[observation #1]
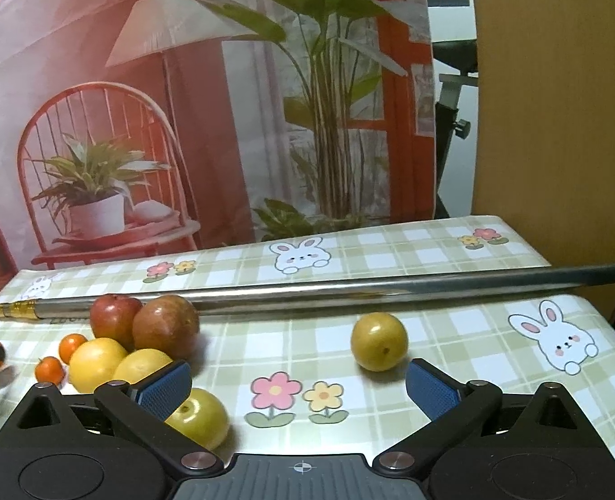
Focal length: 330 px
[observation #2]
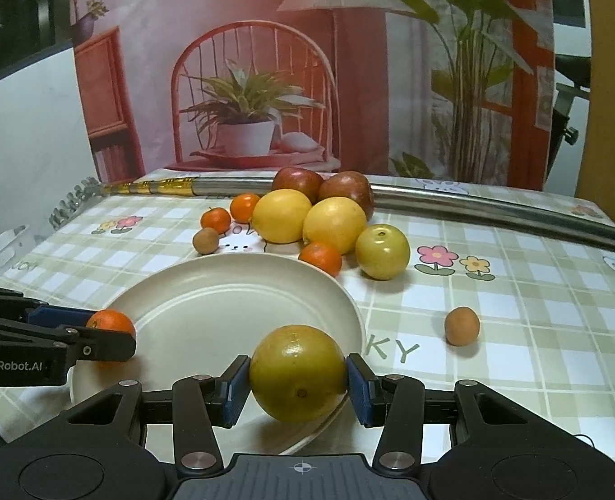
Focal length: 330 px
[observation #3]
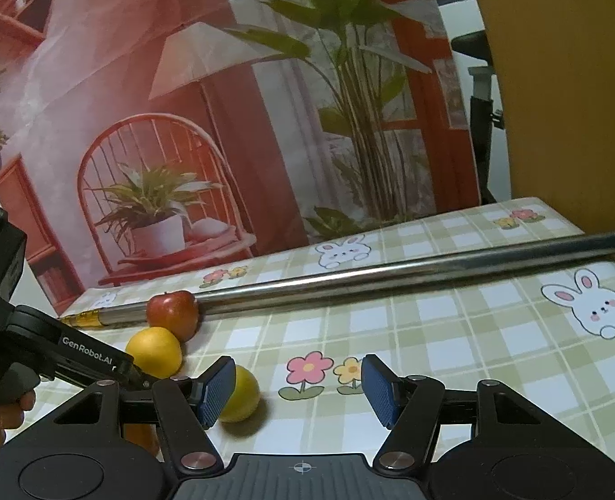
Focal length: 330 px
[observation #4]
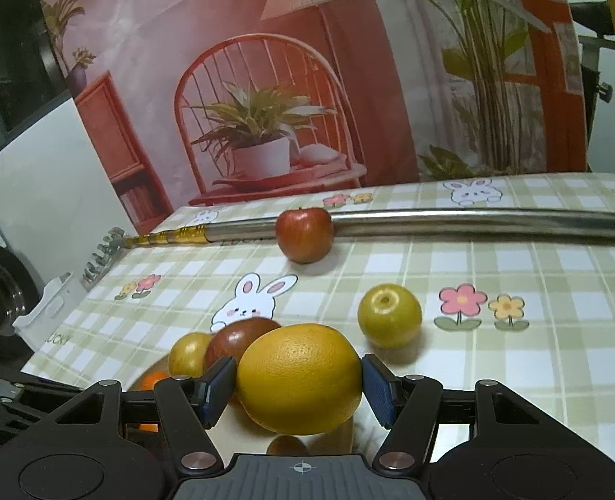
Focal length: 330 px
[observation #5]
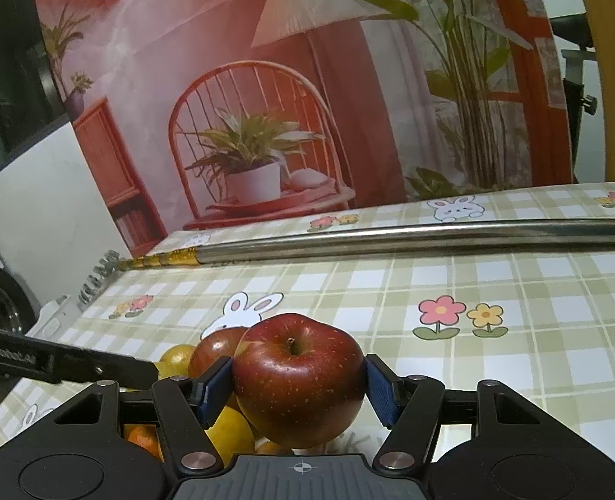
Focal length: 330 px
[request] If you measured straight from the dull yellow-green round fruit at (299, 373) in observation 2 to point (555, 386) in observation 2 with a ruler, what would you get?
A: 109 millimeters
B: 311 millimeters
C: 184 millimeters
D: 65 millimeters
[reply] C
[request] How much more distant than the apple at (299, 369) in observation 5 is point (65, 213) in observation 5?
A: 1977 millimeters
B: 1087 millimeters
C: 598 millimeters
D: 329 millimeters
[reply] B
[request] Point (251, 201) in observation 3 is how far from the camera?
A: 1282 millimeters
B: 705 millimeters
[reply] B
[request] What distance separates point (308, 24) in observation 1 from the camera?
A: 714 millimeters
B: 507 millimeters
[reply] B
